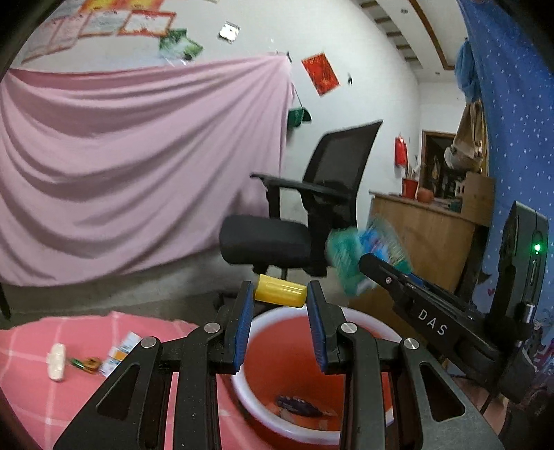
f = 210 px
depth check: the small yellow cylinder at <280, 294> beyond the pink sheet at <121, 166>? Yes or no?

no

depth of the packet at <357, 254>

The packet at <357, 254> lies at roughly 17.5 cm from the camera.

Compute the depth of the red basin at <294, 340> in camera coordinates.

The range from the camera to the red basin at <294, 340> is 36.0 cm.

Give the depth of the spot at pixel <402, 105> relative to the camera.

Along the camera's viewing axis, the spot at pixel <402, 105> is 222.4 cm out.

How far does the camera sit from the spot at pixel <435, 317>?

From where the picture was taken, the spot at pixel <435, 317> is about 7.8 cm away.

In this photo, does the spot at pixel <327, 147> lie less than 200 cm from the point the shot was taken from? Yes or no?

yes

